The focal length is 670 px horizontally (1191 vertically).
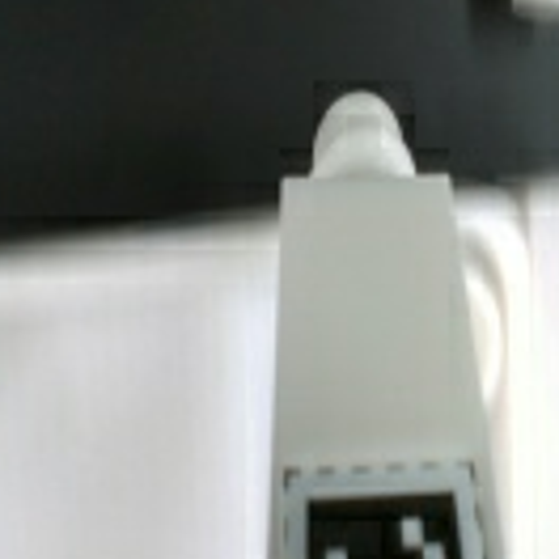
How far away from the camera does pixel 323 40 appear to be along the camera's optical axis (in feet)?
0.707

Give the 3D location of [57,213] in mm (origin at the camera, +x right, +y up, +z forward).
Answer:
(-69, 11, 219)

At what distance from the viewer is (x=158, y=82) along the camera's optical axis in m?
0.216

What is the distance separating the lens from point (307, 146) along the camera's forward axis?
21.7 centimetres

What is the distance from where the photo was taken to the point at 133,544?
0.226 meters

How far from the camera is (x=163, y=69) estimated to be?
8.50 inches

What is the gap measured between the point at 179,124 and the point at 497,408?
0.367 ft

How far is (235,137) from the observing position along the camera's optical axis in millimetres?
217

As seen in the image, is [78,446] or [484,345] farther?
[78,446]

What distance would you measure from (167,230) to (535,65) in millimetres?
125

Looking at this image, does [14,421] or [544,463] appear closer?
[544,463]

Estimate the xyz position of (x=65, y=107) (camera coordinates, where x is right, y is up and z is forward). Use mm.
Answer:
(-65, 30, 217)

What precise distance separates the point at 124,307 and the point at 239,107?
5.1 centimetres

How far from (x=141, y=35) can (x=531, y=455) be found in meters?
0.141

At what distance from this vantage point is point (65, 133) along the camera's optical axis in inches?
8.55

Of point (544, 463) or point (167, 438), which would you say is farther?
point (167, 438)

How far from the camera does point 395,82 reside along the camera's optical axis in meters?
0.217

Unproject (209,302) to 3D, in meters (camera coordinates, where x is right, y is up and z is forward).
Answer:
(-0.022, -0.004, 0.219)

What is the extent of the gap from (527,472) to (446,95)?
2.89 inches

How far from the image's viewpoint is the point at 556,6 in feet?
0.706
